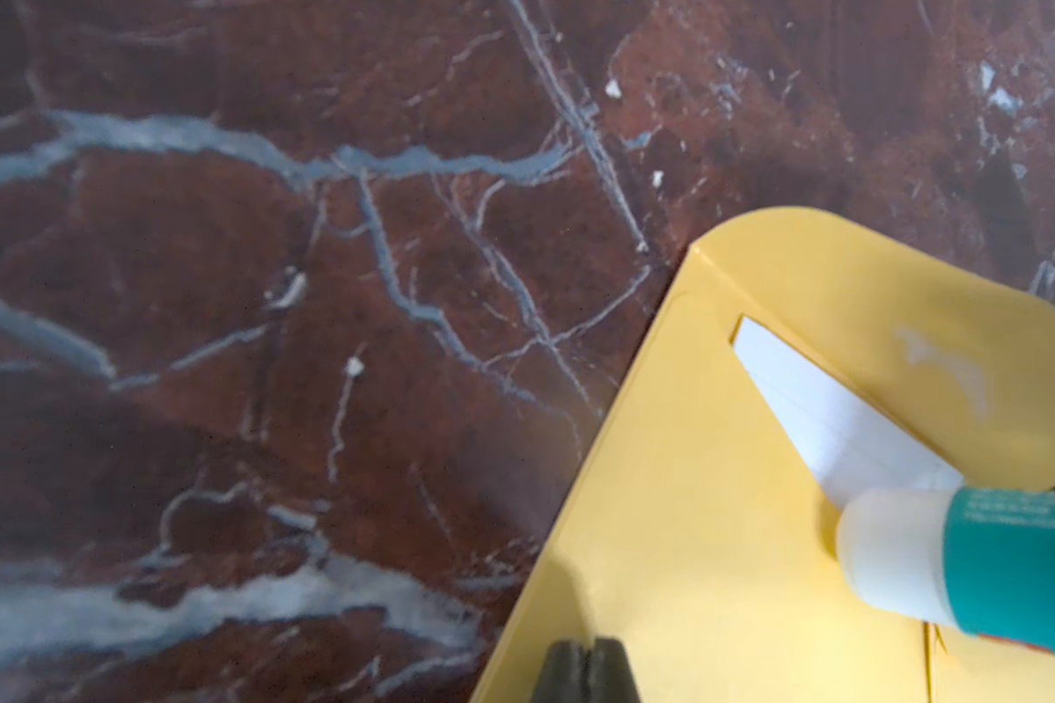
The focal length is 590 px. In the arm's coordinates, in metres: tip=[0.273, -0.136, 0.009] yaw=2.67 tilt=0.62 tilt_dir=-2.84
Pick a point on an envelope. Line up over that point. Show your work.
Envelope: pixel (685, 560)
Going straight down, the gripper lands at: (573, 656)
Gap right in the picture ~ 0.021 m
Gap up in the picture ~ 0.012 m
Picture right, in the arm's axes = (cos(yaw), sin(yaw)) = (cos(2.67), sin(2.67)) = (-0.891, 0.454)
Picture up, in the arm's axes = (-sin(yaw), cos(yaw)) = (-0.454, -0.891)
Move = gap right * picture right + gap up * picture up = 0.021 * (-0.891, 0.454) + 0.012 * (-0.454, -0.891) = (-0.024, -0.001) m
Goal = tip + move = (0.273, -0.136) + (-0.024, -0.001) = (0.249, -0.137) m
Length of the move = sqrt((-0.024)**2 + (-0.001)**2) = 0.024 m
Lined up to begin with (within 0.02 m)? 0.024 >= 0.02, so no
